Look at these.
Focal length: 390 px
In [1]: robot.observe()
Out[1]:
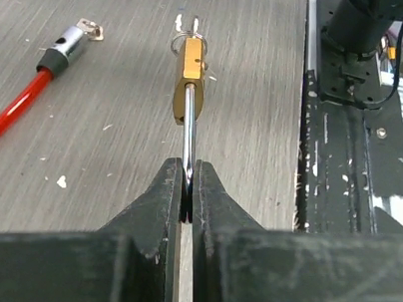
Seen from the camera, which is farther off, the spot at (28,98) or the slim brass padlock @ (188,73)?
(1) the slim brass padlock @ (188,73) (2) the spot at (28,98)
2
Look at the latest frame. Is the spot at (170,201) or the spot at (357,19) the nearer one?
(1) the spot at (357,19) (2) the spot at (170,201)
2
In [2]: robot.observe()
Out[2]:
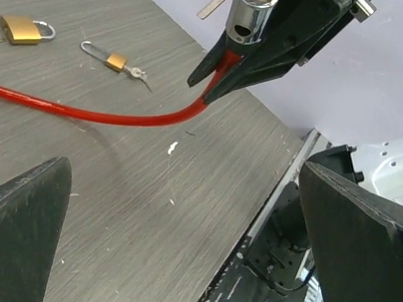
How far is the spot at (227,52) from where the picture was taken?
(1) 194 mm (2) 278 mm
2
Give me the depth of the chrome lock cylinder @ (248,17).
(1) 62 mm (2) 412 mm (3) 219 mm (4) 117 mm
3
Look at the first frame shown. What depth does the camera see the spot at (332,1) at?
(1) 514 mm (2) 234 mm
1
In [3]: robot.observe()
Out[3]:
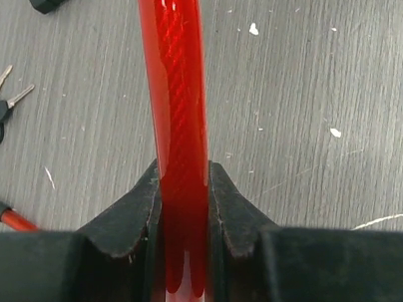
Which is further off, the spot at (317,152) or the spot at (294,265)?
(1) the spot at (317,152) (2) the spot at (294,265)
1
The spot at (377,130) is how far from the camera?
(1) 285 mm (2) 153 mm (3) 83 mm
1
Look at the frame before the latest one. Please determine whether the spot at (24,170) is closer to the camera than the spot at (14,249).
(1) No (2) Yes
1
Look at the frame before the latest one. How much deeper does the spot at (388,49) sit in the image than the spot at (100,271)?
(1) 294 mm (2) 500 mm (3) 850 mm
1
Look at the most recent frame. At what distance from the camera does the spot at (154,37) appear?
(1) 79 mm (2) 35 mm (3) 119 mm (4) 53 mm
1
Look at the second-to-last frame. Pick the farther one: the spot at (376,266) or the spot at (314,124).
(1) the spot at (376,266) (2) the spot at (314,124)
2
